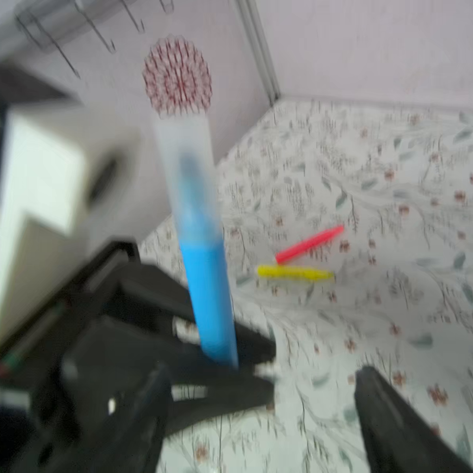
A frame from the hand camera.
To make more packing room between the gripper and the red pen at (310, 244), which direction should the red pen at (310, 244) be pushed, as seen from the camera, left or right?
Answer:
right
Because of the red pen at (310, 244), which side of the frame is the safe lane, right or left?
Answer:
left
